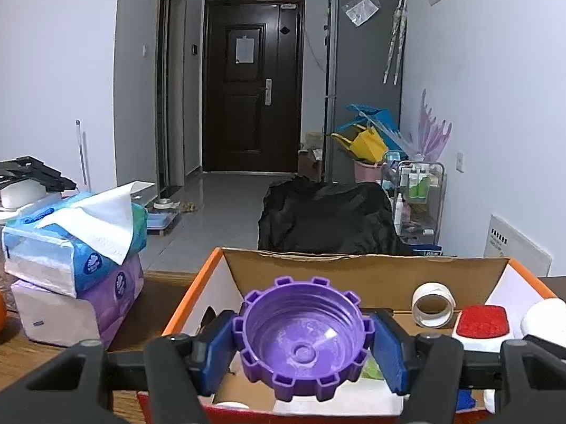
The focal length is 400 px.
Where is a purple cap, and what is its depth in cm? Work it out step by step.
Position in the image: (302, 337)
Edges: (235, 339), (372, 339)
Size in pixels = 372 − 235 = 137 px
Real size ≈ 4.9 cm
Depth = focal length × real size ÷ size in pixels = 400 × 4.9 ÷ 137 = 14.3 cm
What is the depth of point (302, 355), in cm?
14.3
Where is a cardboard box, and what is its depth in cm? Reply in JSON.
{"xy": [381, 280], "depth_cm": 41.1}
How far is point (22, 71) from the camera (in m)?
2.12
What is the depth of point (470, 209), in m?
1.58
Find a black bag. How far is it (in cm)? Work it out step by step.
Position in the image: (305, 216)
Edges: (262, 213), (392, 217)
Size in pixels = √((392 − 262)² + (217 − 213)²) = 130 px
Real size ≈ 47.5 cm
Depth = focal length × real size ÷ size in pixels = 400 × 47.5 ÷ 130 = 146.2 cm
